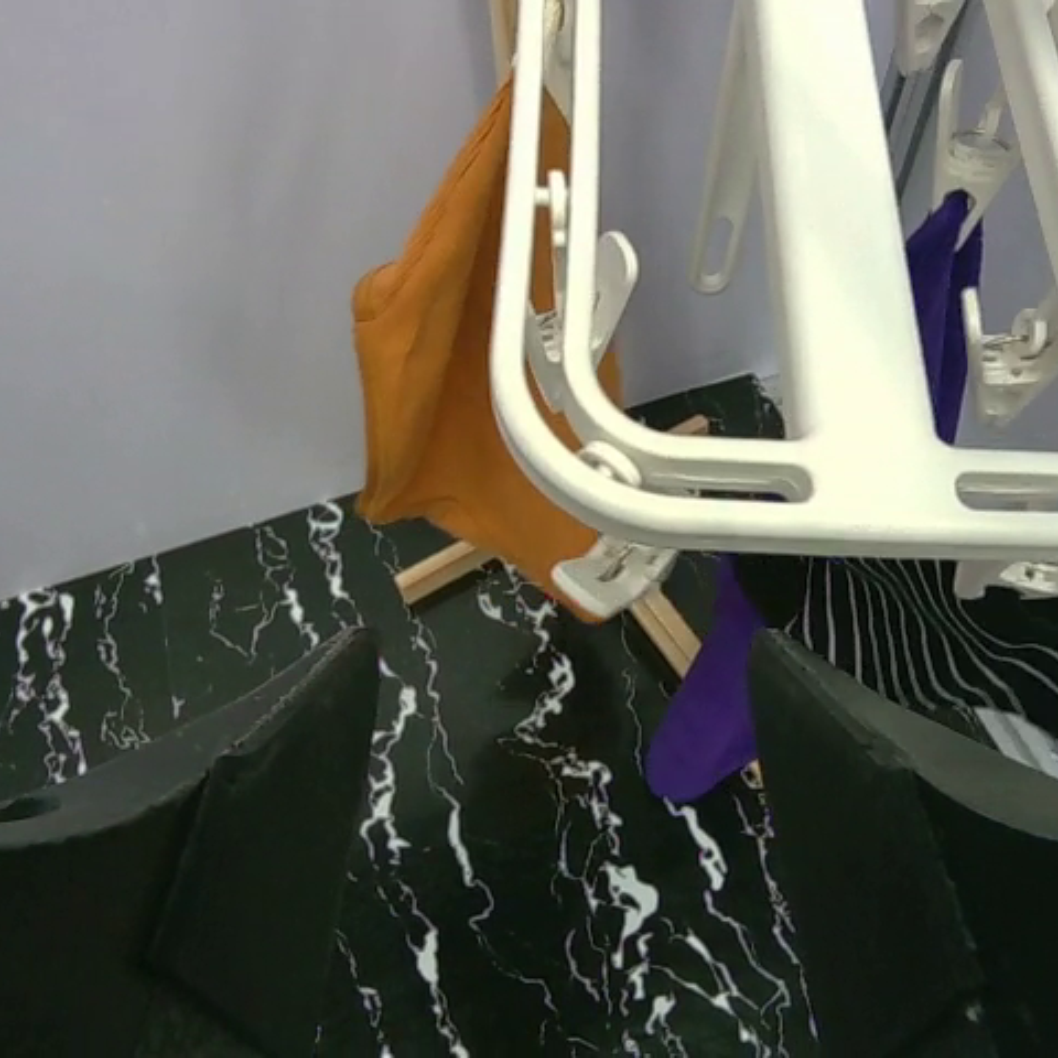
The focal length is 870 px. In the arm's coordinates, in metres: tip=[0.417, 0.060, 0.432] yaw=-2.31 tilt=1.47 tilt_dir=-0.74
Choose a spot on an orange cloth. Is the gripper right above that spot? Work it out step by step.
Orange cloth: at (441, 468)
Where the gripper would land: (605, 982)
Error right in the picture: about -0.052 m
Error up in the picture: about 0.140 m
Picture right, in the arm's axes = (cos(yaw), sin(yaw)) = (cos(-2.31), sin(-2.31)) = (-0.674, -0.739)
Picture up, in the arm's axes = (-sin(yaw), cos(yaw)) = (0.739, -0.674)
Move = error right * picture right + error up * picture up = -0.052 * (-0.674, -0.739) + 0.140 * (0.739, -0.674) = (0.139, -0.056) m
Target = tip + move = (0.417, 0.060) + (0.139, -0.056) = (0.556, 0.004) m
Length of the move = sqrt(0.139^2 + (-0.056)^2) = 0.150 m
Lined up (within 0.02 m)? 0.150 >= 0.02, so no
